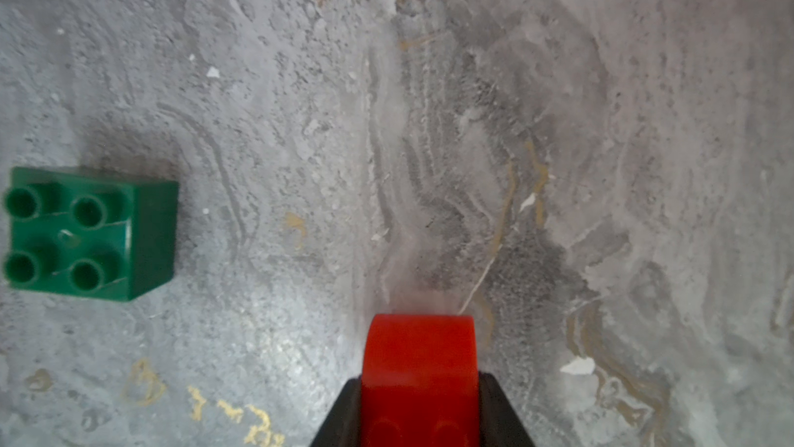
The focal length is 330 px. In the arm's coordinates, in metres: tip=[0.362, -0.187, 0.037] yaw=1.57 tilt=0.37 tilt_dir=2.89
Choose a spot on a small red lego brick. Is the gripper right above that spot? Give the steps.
Small red lego brick: at (419, 442)
Going straight down, the gripper lands at: (419, 389)
Gap right in the image: about -0.002 m
Gap up in the image: about 0.001 m
Image right, in the arm's axes = (cos(yaw), sin(yaw)) = (cos(1.57), sin(1.57)) = (0.001, 1.000)
Image up, in the arm's axes = (-sin(yaw), cos(yaw)) = (-1.000, 0.001)
Move = gap right * image right + gap up * image up = -0.002 * (0.001, 1.000) + 0.001 * (-1.000, 0.001) = (-0.001, -0.002) m
New position = tip + move = (0.362, -0.187) + (-0.001, -0.002) = (0.361, -0.189) m
Distance to move = sqrt((-0.001)^2 + (-0.002)^2) = 0.002 m
Lined up (within 0.02 m)? 0.002 < 0.02, so yes
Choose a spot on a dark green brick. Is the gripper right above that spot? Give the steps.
Dark green brick: at (91, 223)
Going straight down, the gripper lands at: (419, 389)
Gap right in the image: about -0.088 m
Gap up in the image: about 0.045 m
Image right, in the arm's axes = (cos(yaw), sin(yaw)) = (cos(1.57), sin(1.57)) = (0.001, 1.000)
Image up, in the arm's axes = (-sin(yaw), cos(yaw)) = (-1.000, 0.001)
Move = gap right * image right + gap up * image up = -0.088 * (0.001, 1.000) + 0.045 * (-1.000, 0.001) = (-0.045, -0.088) m
New position = tip + move = (0.362, -0.187) + (-0.045, -0.088) = (0.317, -0.275) m
Distance to move = sqrt((-0.045)^2 + (-0.088)^2) = 0.099 m
Lined up (within 0.02 m)? 0.099 >= 0.02, so no
